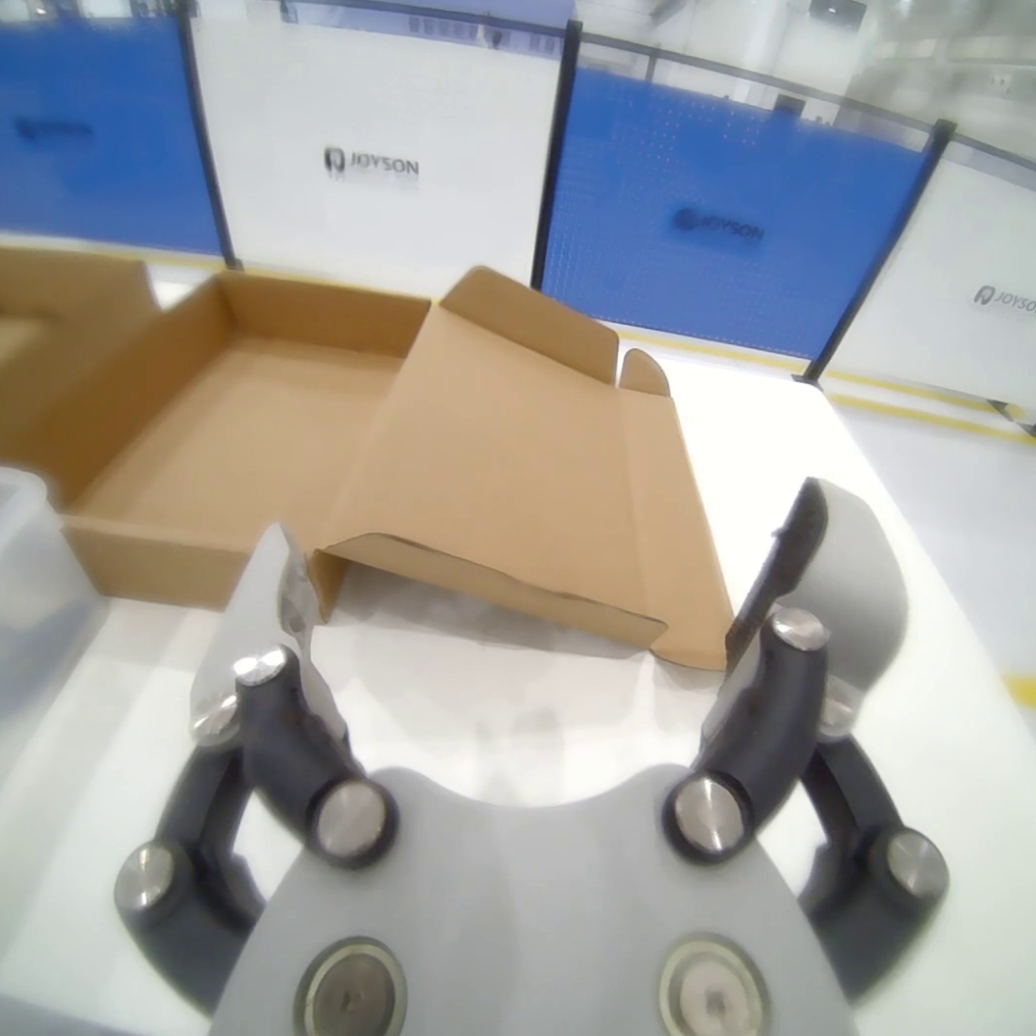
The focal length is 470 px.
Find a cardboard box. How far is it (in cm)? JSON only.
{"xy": [464, 443], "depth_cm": 33.8}
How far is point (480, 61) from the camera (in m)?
1.691
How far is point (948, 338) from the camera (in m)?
2.327
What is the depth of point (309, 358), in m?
0.477
